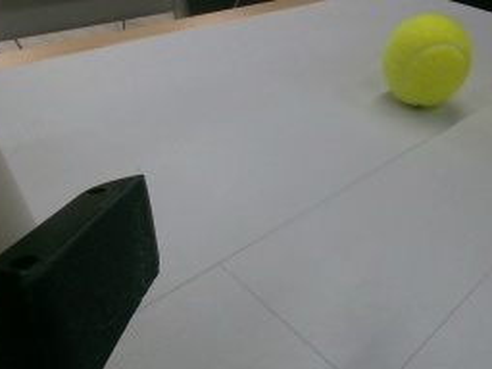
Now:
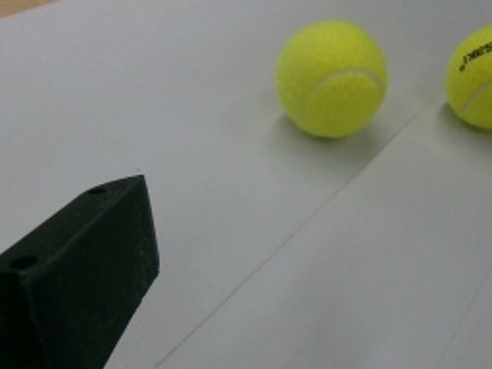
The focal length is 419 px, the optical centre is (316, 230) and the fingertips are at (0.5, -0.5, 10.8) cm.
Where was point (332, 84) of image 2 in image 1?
[430, 53]
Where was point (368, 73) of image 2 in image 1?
[457, 47]
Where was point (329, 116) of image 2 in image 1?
[425, 80]
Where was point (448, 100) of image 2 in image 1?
out of view
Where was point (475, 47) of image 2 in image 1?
out of view
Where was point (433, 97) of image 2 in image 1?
out of view
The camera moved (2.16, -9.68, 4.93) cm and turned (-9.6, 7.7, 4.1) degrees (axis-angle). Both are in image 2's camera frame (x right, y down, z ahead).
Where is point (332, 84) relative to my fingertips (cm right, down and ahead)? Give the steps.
Same point in image 1: (430, 53)
Lens distortion: small
With the camera's turn undone = (430, 53) rotated by (9.6, -7.7, -4.1) degrees = (363, -37)
Disparity in y = -37 - 84 = -121 px
Pixels from centre = -37 - 230 = -267 px
Depth = (focal length * move down - pixels from centre * move ahead) / disparity = (419 * (-9.68) - (-267) * 4.93) / (-121) = (-4055.92 - (-1316.31)) / (-121) = -2739.61 / (-121) = 22.6 cm
Right of the camera = (x - centre x) * depth / focal length = (332 - 316) * 22.6 / 419 = 0.9 cm
Down from the camera = (y - centre y) * depth / focal length = (84 - 230) * 22.6 / 419 = -7.9 cm
From the fingertips = (right, down, depth) - fingertips = (0.9, -7.9, 22.6) - (0.5, -0.5, 10.8) = (0.4, -7.4, 11.8) cm
Between the fingers? no
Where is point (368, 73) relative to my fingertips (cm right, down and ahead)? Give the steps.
Same point in image 1: (457, 47)
Lens distortion: small
With the camera's turn undone = (457, 47) rotated by (9.6, -7.7, -4.1) degrees = (390, -44)
Disparity in y = -44 - 73 = -117 px
Pixels from centre = -44 - 230 = -274 px
Depth = (focal length * move down - pixels from centre * move ahead) / disparity = (419 * (-9.68) - (-274) * 4.93) / (-117) = (-4055.92 - (-1350.82)) / (-117) = -2705.1 / (-117) = 23.1 cm
Right of the camera = (x - centre x) * depth / focal length = (368 - 316) * 23.1 / 419 = 2.9 cm
Down from the camera = (y - centre y) * depth / focal length = (73 - 230) * 23.1 / 419 = -8.7 cm
From the fingertips = (right, down, depth) - fingertips = (2.9, -8.7, 23.1) - (0.5, -0.5, 10.8) = (2.4, -8.2, 12.3) cm
Between the fingers? no
